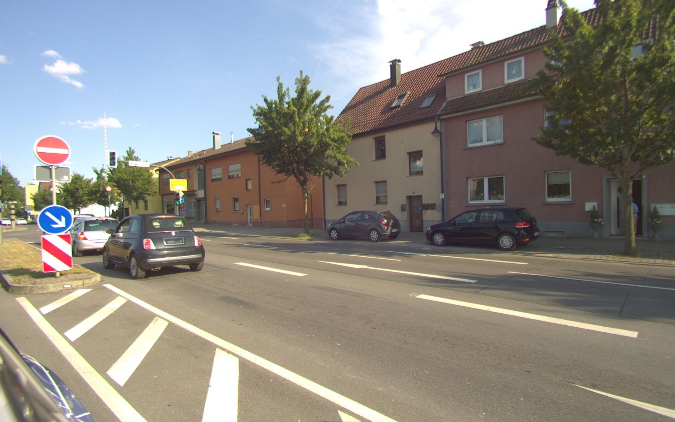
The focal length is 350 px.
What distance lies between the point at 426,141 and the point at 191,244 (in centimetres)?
1396

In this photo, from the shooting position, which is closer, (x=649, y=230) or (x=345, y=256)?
(x=345, y=256)

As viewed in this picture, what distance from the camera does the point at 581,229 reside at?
14.0 m

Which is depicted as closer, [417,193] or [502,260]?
[502,260]

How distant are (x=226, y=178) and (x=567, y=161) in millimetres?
28636

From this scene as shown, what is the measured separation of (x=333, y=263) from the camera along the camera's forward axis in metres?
10.2

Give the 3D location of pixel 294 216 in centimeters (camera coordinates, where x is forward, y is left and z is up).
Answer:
(2896, 315, -57)

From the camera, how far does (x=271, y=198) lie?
97.4 feet

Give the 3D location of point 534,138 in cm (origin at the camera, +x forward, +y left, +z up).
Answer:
(1258, -724, 248)

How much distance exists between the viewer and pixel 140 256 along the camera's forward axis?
25.6ft

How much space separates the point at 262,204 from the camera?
3061 centimetres

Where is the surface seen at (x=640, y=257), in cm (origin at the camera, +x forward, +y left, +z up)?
(982, -864, -131)

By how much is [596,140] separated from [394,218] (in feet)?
27.2

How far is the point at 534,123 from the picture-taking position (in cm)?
1514

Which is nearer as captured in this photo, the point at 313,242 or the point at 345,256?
the point at 345,256

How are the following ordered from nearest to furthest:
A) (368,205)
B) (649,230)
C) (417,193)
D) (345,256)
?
(345,256) → (649,230) → (417,193) → (368,205)

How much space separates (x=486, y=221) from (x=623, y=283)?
19.4 feet

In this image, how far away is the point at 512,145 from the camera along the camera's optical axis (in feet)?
51.7

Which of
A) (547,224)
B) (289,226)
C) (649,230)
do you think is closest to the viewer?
(649,230)

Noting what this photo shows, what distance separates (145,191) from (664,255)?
43.6 metres

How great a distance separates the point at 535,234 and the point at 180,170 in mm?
38723

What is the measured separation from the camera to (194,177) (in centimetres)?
3925

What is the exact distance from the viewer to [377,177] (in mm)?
21233
